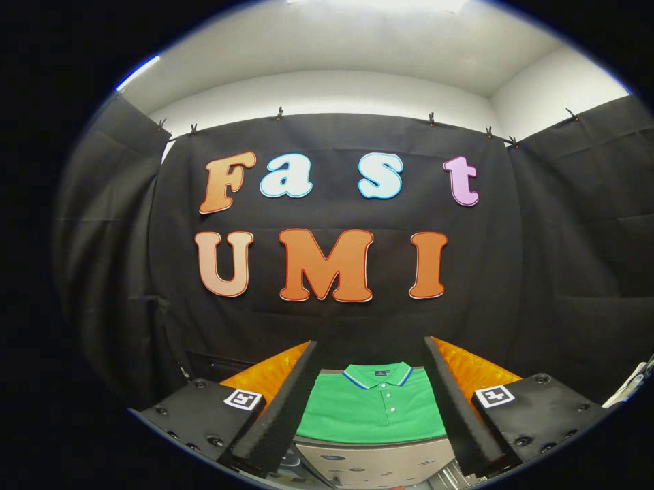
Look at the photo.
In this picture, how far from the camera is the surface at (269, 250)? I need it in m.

0.902 m.

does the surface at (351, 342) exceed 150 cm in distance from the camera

No.

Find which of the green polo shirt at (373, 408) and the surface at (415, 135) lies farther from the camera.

The surface at (415, 135).

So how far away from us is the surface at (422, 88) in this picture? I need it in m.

1.131 m.

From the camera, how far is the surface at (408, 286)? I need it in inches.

33.6 in.

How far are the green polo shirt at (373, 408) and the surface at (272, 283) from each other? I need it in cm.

68.0 cm.

